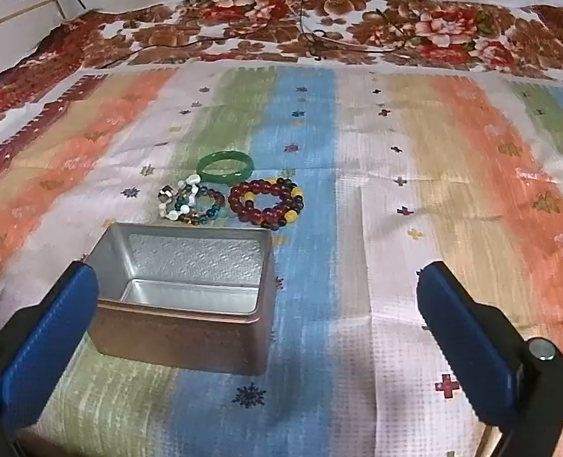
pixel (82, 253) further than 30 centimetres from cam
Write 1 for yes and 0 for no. 1
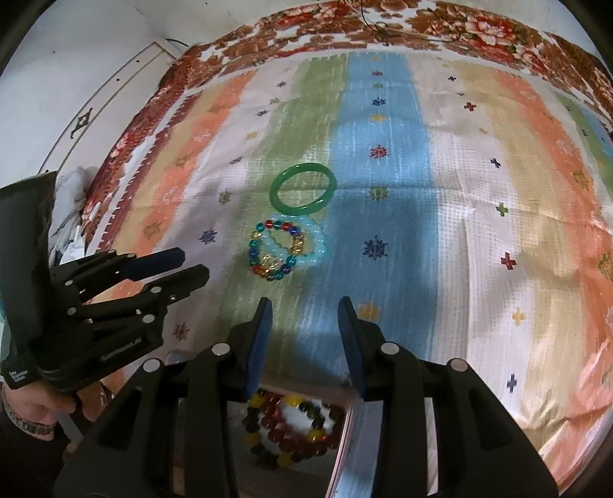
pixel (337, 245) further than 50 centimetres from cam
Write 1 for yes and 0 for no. 0
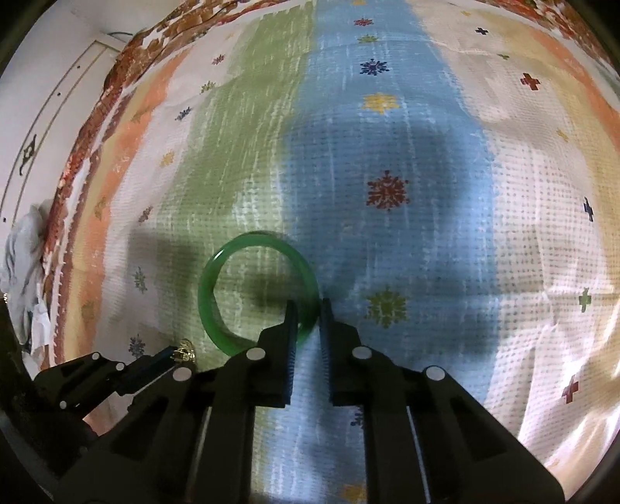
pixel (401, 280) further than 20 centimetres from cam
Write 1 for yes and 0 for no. 0
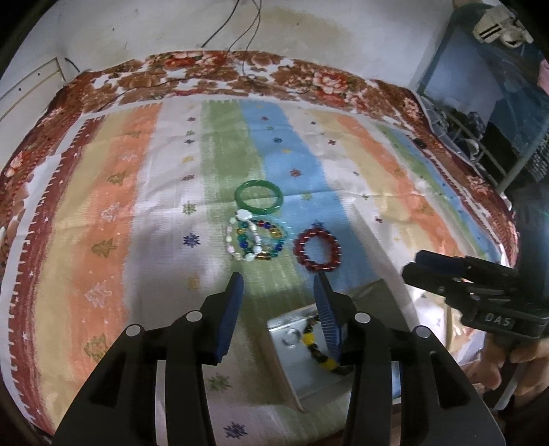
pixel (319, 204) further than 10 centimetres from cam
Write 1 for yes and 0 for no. 1
